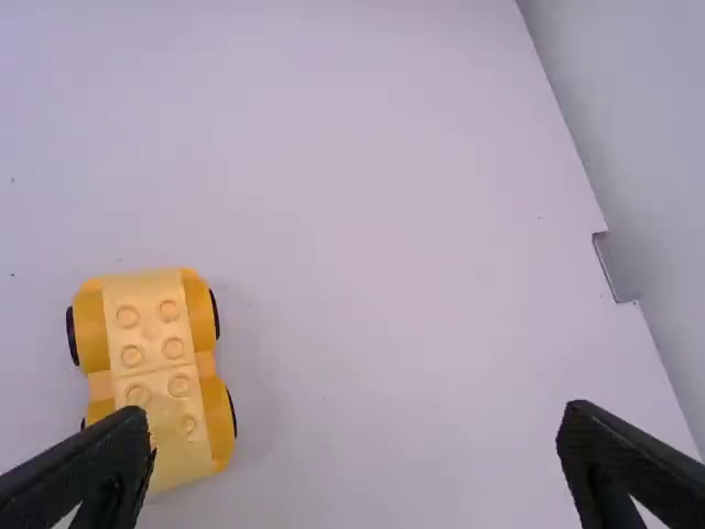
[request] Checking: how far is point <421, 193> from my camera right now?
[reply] Approximately 12.3 in.
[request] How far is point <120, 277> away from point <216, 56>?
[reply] Approximately 6.6 in.
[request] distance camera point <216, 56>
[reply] Approximately 10.9 in.
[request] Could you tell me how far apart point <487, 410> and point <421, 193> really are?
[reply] Approximately 6.1 in.
